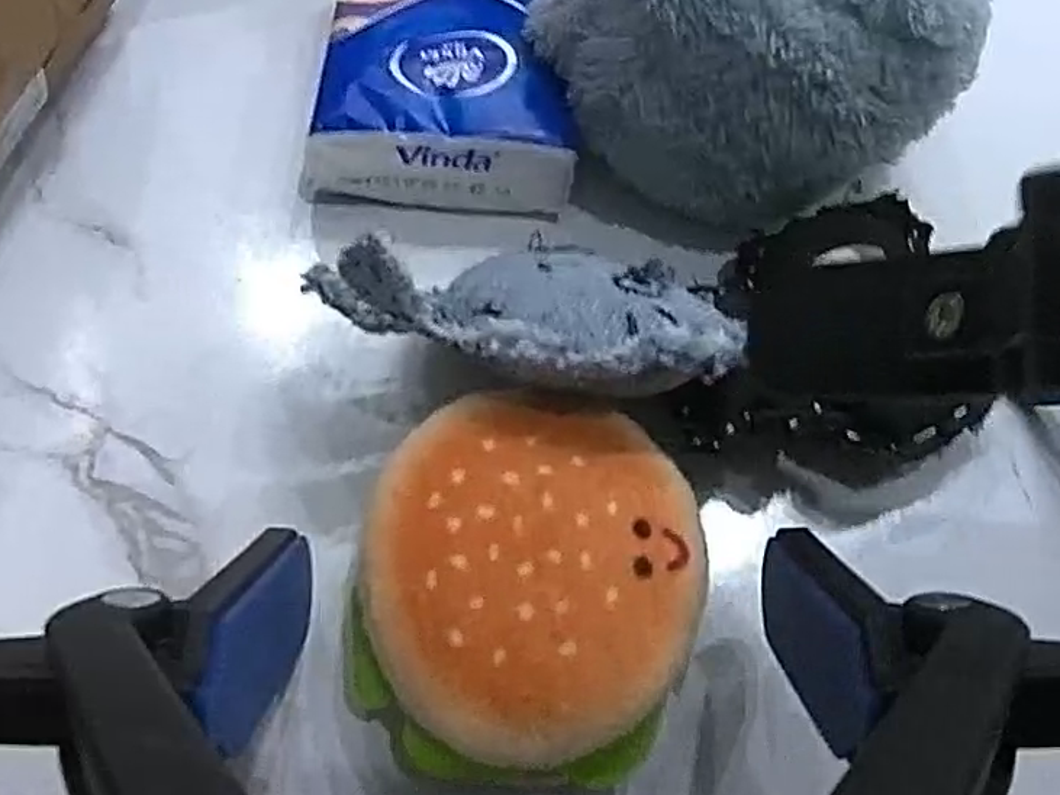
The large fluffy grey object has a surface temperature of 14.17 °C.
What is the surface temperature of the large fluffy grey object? The surface temperature of the large fluffy grey object is 14.17 °C.
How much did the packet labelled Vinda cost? The price of the packet cannot be determined from the photo.
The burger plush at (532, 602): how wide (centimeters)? 4.6 centimeters
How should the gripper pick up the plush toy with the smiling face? It should close its jaws gently around the sides of the toy, as it is soft and may deform.
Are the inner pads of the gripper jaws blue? Yes, they are blue.
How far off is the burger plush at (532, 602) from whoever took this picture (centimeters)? 12.9 centimeters
